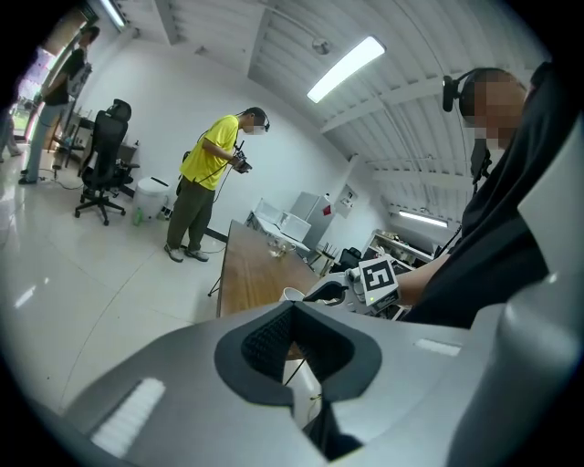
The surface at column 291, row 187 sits 2.41 meters from the camera.
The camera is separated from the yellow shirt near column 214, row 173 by 1.04 meters.
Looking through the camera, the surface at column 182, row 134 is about 1.52 meters away.
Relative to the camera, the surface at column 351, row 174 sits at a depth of 2.65 meters.
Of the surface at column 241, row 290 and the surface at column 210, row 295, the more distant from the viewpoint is the surface at column 210, row 295.
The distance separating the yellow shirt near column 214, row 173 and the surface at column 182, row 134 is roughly 1.52 meters.
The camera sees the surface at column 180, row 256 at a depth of 1.22 meters.
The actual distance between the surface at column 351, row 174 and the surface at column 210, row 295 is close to 3.13 meters.
